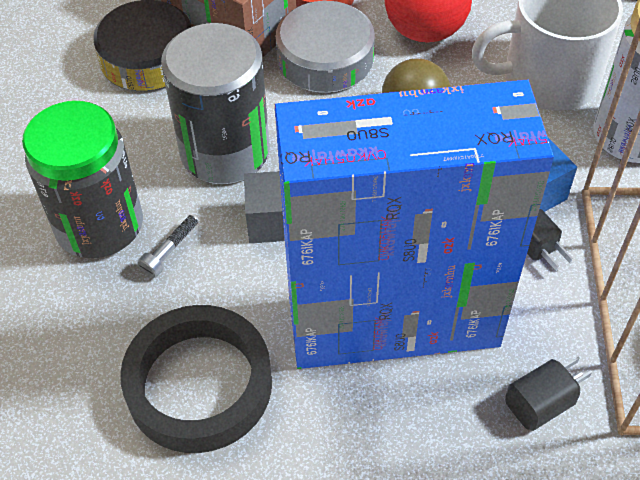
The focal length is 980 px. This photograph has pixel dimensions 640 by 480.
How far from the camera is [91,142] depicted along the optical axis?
667 mm

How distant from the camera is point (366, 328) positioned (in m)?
0.650

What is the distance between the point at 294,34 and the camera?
2.731 ft

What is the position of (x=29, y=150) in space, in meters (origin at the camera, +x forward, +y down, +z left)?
(0.663, -0.061, 0.198)

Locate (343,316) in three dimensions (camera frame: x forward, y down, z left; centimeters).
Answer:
(63.4, 5.0, -1.5)

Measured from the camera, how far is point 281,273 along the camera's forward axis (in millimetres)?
733

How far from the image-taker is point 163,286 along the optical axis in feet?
2.389

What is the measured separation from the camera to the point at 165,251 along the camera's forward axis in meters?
0.731

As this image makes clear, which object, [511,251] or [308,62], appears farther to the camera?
[308,62]

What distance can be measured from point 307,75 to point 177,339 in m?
0.261

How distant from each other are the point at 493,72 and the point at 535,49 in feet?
0.159

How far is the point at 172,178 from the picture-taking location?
0.788 meters

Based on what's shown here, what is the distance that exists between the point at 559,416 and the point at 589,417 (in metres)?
0.020

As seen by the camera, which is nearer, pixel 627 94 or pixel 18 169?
pixel 627 94

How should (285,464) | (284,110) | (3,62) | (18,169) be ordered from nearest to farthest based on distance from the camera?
(284,110) < (285,464) < (18,169) < (3,62)

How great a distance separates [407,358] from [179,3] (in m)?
0.382

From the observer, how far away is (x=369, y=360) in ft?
2.255
